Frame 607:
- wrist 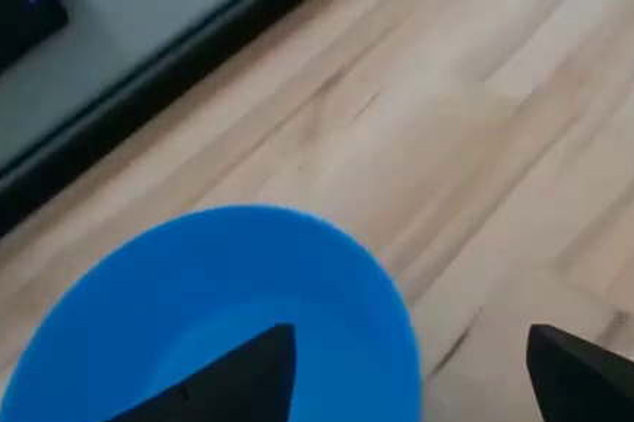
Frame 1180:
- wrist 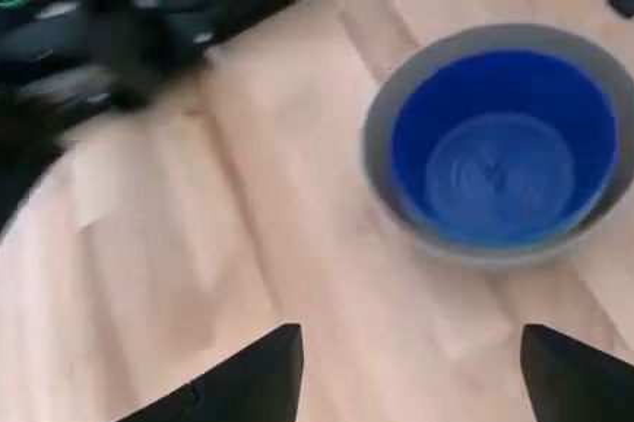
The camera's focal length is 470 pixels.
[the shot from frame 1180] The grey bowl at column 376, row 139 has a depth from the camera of 280 millimetres.
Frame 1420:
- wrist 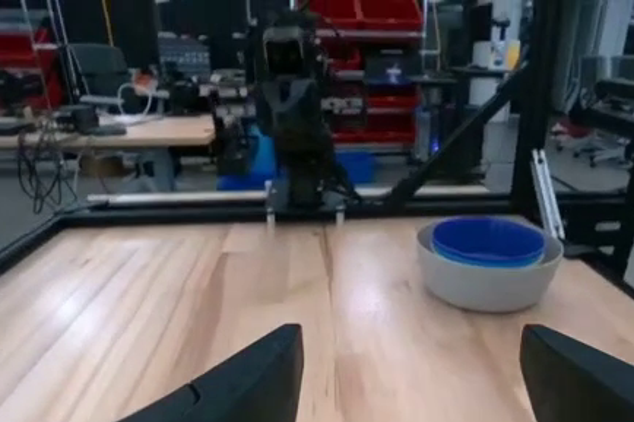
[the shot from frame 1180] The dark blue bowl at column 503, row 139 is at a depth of 295 millimetres.
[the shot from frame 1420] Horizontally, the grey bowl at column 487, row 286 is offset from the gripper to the right.
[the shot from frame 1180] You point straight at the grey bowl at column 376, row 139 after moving 8 millimetres to the left and 31 millimetres up.
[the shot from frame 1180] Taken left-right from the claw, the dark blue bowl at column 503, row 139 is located 71 millimetres to the right.
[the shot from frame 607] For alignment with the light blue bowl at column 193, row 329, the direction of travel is left.
